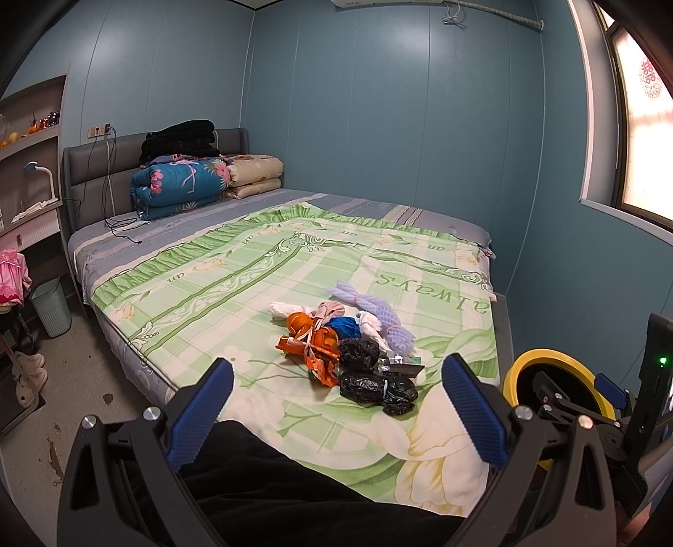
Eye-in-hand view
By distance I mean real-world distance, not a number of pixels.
The distance separating pixel [464, 435] and pixel [245, 134] is roughly 2.8m.
From the lens, pixel [464, 435] is about 0.3m away.
Checking pixel [171, 371] against pixel [314, 197], the farther from the camera turns out to be pixel [314, 197].
In camera coordinates, pixel [245, 134] has a depth of 2.2m.
The range from the camera to pixel [472, 141] is 1.4m.
